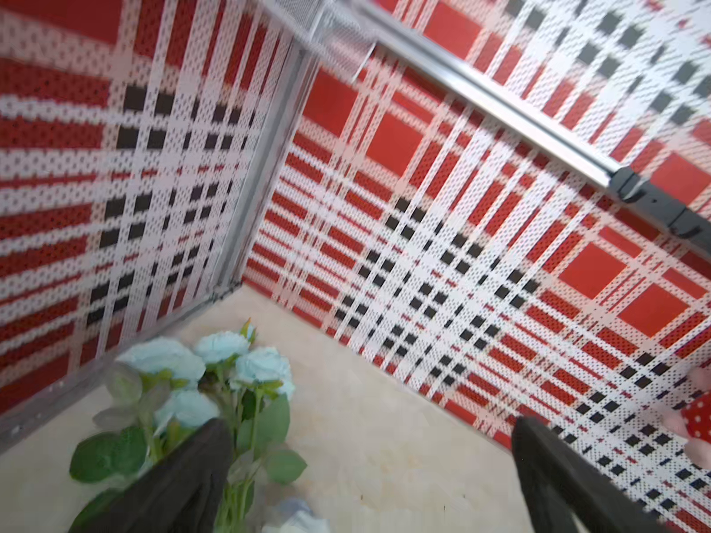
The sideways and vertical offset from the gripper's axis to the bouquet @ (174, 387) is 203 mm to the left and 159 mm down.
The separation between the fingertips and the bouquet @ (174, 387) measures 303 mm.
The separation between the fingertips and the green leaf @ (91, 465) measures 322 mm.
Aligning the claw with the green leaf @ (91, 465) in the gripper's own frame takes 247 mm to the left and 181 mm down.
